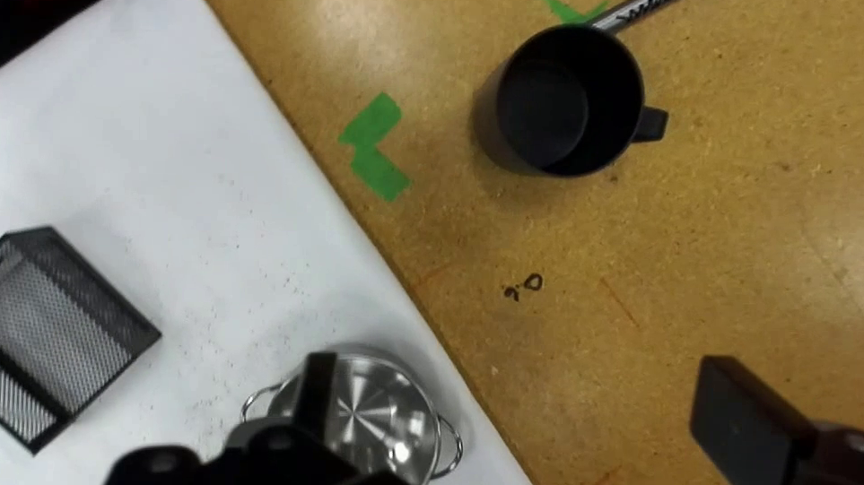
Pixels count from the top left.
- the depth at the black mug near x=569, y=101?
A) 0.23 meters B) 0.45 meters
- B
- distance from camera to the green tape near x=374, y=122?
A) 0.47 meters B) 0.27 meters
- A
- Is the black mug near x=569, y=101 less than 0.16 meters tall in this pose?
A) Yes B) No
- A
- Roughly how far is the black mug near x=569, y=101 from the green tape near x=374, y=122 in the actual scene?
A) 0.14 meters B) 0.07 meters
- A
